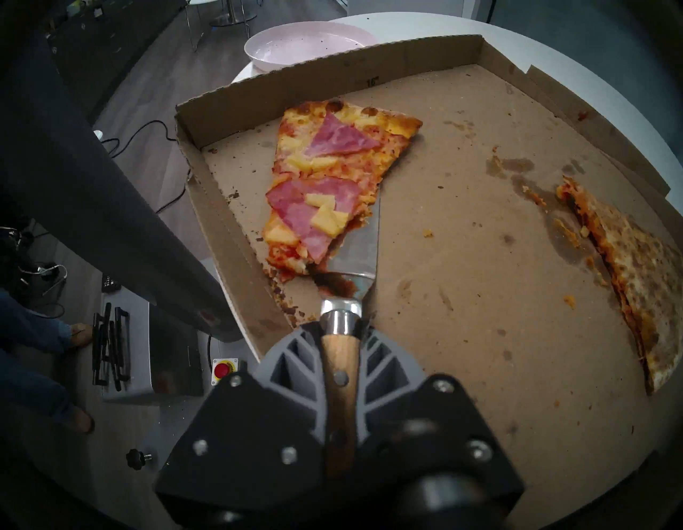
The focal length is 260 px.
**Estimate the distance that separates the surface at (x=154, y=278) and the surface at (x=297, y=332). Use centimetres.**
roughly 39 cm

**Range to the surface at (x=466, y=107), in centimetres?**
roughly 27 cm

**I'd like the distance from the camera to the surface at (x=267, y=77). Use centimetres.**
roughly 22 cm

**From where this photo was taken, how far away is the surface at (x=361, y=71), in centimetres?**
roughly 27 cm

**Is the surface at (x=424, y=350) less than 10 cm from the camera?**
no

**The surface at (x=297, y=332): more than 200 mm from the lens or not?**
no

